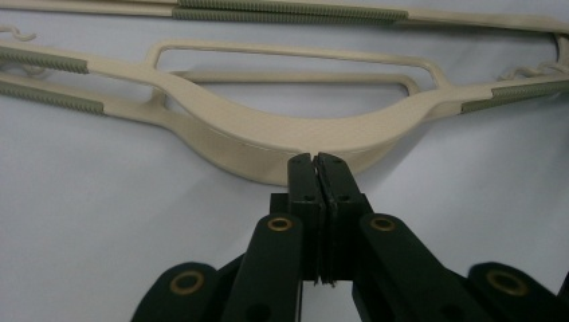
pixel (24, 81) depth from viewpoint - 15.6 cm
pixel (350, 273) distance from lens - 7.9 cm
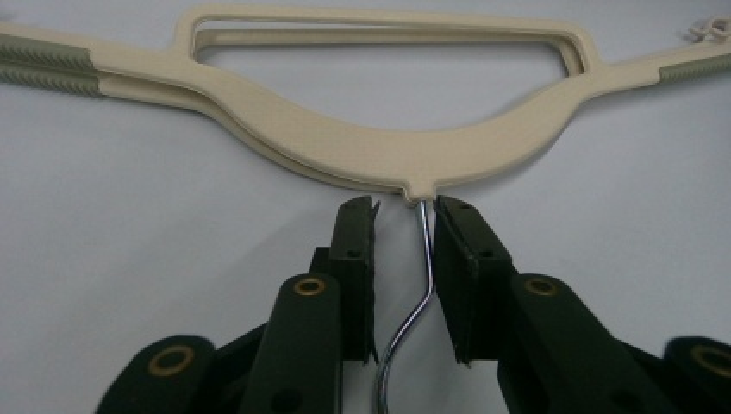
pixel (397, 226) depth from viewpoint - 11.1 cm
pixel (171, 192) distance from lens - 11.4 cm
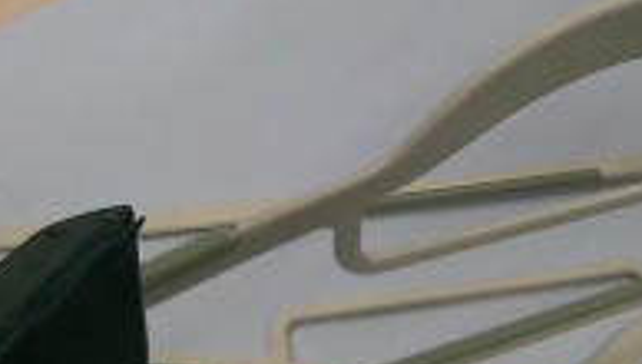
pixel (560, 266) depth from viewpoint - 29.0 cm
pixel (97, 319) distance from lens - 8.5 cm
